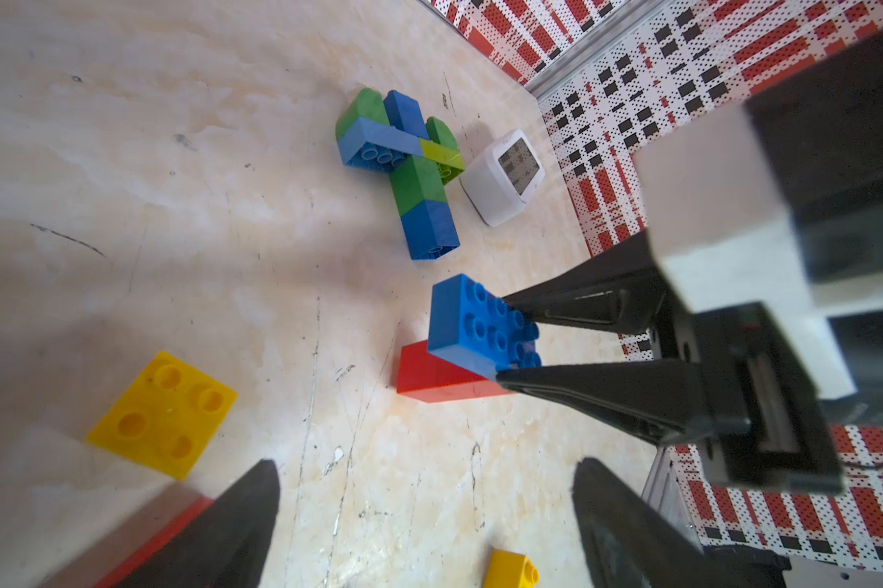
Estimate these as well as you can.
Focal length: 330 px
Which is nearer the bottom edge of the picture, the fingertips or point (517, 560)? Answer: Point (517, 560) is nearer the bottom of the picture than the fingertips.
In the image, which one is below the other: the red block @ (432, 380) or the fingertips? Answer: In the image, the fingertips are below the red block @ (432, 380).
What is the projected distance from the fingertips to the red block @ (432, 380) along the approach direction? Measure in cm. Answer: Around 9.7 centimeters forward.
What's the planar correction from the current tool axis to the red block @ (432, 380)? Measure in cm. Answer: Move 0.4 centimeters right and 5.1 centimeters down.
